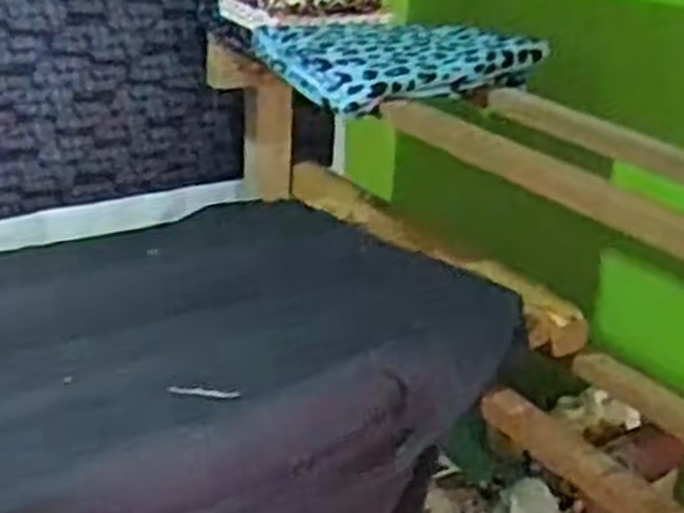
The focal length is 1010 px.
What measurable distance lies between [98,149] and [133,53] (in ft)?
0.454

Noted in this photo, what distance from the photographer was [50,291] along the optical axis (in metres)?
1.048

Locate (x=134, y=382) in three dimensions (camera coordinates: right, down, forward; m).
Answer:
(-0.194, 0.118, 0.930)

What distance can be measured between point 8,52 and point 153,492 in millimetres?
619

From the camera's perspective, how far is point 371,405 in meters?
0.965

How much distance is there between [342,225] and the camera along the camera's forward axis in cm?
128.9

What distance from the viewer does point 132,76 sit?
1354 millimetres

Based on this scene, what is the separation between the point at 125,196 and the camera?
141.4cm

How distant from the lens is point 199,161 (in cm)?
143.5

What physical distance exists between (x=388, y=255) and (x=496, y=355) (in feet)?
0.708

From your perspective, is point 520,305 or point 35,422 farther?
point 520,305

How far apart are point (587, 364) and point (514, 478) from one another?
21.1cm

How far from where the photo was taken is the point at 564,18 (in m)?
1.382

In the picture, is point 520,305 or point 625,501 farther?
point 520,305

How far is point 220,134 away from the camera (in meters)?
1.438

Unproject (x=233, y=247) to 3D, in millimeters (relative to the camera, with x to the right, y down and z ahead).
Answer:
(-129, -11, 1194)

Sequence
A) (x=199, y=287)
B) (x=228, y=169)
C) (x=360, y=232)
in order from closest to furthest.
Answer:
1. (x=199, y=287)
2. (x=360, y=232)
3. (x=228, y=169)

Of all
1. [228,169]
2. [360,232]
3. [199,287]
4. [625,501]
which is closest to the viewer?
[625,501]

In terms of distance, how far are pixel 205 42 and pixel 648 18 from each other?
0.563m

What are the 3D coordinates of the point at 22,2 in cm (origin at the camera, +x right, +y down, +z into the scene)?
(-39.7, -31.5, 123.8)

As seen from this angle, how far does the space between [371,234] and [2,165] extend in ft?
1.613

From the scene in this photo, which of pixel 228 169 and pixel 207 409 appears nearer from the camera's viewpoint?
pixel 207 409

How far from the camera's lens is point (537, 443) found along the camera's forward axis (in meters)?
0.956
